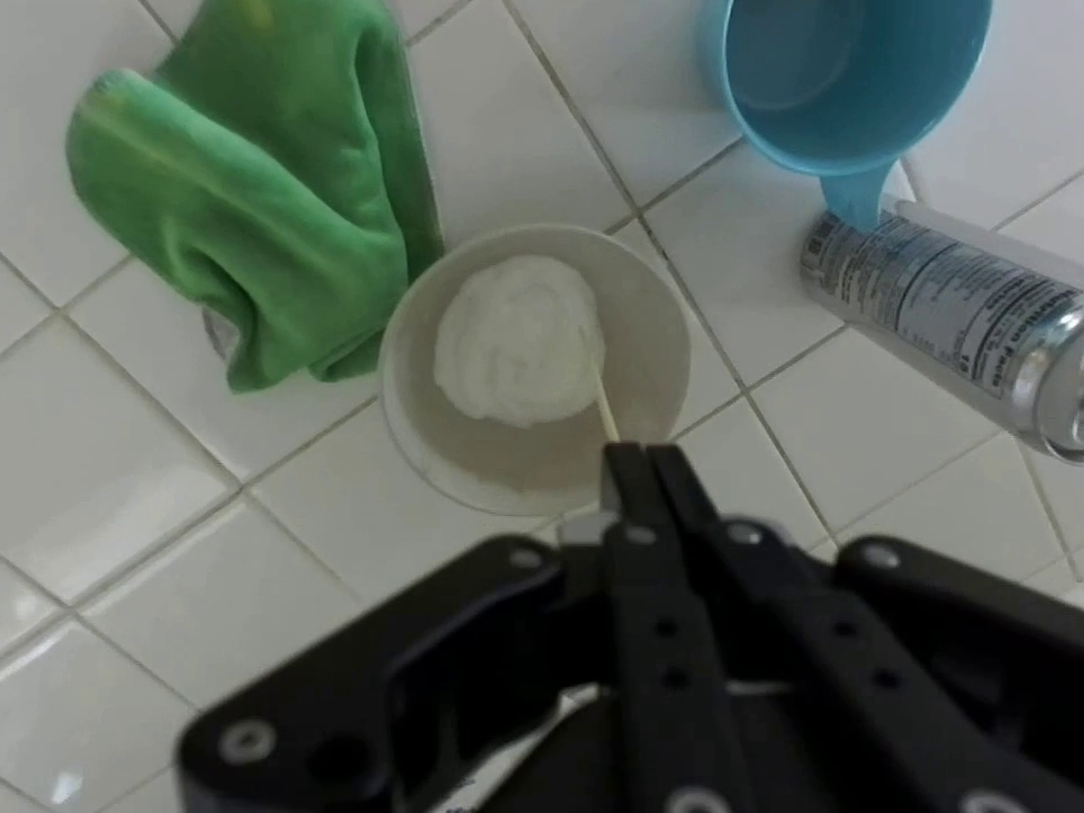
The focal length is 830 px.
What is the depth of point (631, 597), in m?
0.10
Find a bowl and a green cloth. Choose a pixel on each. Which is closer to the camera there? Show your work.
Bowl: at (518, 472), depth ≈ 36.7 cm
Green cloth: at (247, 156), depth ≈ 30.4 cm
Comparison: 30.4 < 36.7
Closer: green cloth
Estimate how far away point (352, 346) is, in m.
0.35
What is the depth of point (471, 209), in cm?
35.4
